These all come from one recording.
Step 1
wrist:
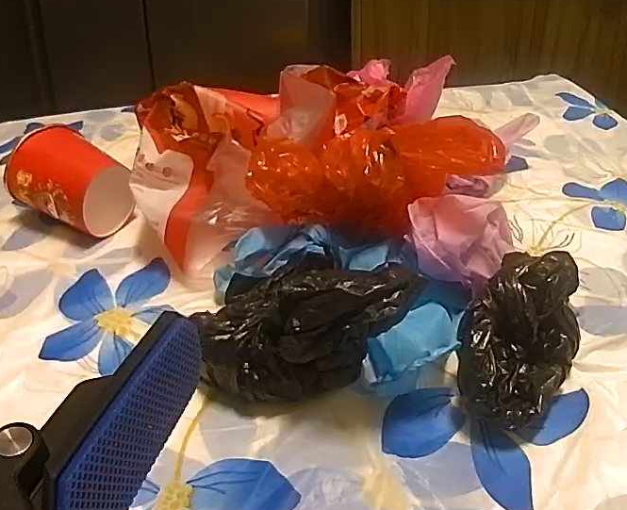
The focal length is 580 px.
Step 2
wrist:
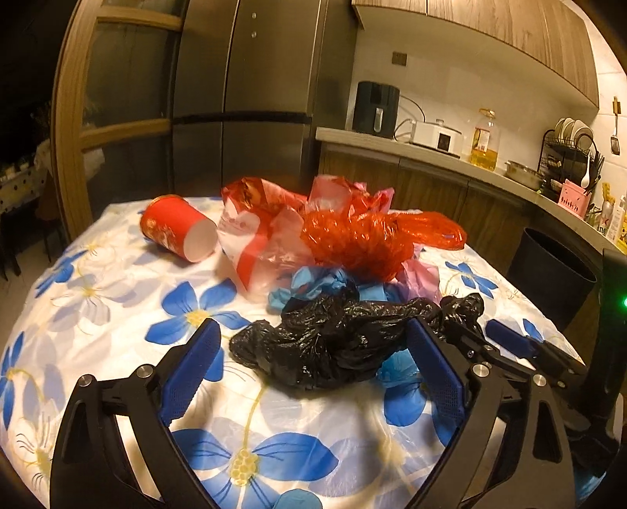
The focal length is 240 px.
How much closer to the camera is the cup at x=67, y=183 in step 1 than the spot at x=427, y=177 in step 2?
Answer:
0.461 m
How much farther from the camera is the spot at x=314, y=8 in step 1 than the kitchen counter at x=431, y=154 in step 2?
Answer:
0.177 m
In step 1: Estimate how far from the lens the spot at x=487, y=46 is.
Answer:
about 0.976 m
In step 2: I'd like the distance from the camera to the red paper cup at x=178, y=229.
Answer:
about 0.229 m
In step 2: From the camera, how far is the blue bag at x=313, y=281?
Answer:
about 0.191 m
